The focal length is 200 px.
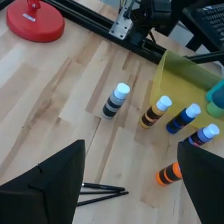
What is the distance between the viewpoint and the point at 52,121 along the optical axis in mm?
422

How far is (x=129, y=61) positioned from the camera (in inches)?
23.88

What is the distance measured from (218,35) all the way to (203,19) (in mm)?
84

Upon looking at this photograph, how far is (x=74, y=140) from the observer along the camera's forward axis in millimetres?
417

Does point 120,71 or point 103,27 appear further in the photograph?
point 103,27

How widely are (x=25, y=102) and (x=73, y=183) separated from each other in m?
0.38

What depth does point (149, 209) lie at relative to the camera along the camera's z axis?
1.295 feet

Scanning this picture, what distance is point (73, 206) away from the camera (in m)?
0.09

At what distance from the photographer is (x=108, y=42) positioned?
0.62m

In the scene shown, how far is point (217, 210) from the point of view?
0.238 feet

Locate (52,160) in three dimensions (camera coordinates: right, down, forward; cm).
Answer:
(-2.4, 1.9, 8.1)

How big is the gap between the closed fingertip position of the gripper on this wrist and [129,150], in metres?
0.35

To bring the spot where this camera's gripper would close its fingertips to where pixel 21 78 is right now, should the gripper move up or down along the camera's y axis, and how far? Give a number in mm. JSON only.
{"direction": "up", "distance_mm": 96}

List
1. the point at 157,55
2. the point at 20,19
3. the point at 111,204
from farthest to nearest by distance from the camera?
the point at 157,55 → the point at 20,19 → the point at 111,204

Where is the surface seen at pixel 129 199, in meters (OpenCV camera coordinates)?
(0.034, 0.171, 0.391)

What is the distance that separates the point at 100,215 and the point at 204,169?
0.33m

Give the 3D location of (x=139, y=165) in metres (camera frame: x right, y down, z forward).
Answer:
(0.061, 0.116, 0.439)

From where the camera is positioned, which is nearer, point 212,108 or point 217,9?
point 212,108

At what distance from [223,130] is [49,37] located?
521 mm

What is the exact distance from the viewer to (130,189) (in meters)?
0.40

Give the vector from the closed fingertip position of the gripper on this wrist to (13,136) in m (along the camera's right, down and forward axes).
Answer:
(-0.197, 0.026, 0.270)

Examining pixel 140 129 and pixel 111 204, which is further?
pixel 140 129

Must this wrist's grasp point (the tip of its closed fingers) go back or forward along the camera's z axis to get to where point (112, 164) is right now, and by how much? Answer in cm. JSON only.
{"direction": "forward", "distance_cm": 30.8}

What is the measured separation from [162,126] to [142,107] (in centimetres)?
7.2

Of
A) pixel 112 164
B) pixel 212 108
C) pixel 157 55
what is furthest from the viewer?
pixel 157 55

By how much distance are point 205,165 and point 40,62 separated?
19.08 inches

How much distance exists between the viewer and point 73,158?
0.08 meters
